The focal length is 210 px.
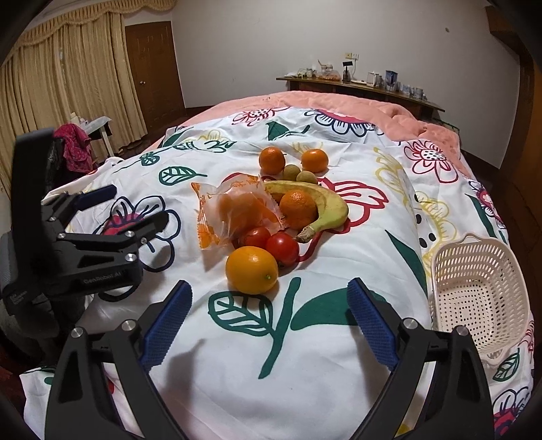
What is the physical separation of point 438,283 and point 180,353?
31.4 centimetres

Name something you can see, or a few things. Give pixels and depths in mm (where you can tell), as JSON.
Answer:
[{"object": "basket", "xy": [480, 290]}, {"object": "banana", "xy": [325, 202], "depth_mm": 197}, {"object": "orange", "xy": [251, 269], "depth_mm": 146}]

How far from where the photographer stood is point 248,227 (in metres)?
0.192

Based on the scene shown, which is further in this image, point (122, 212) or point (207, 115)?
point (207, 115)

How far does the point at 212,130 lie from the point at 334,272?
632 mm

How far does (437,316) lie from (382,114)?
789 mm

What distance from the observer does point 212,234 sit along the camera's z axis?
180 mm

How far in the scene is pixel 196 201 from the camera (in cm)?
22.7

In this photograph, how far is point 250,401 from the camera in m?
0.076

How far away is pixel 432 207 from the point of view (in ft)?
1.049

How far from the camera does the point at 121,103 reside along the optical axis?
7.045ft

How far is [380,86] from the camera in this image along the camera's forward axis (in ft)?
5.748

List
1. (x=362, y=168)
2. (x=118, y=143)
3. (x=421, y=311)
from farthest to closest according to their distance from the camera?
(x=118, y=143), (x=362, y=168), (x=421, y=311)

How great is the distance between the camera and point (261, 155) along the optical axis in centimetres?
28.3

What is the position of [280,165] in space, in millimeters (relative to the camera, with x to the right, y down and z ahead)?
(16, -80, 281)

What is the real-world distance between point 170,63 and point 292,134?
3.940 meters

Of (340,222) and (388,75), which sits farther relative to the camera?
(388,75)

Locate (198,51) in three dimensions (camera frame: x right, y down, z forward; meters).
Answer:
(-1.208, -2.918, 2.492)
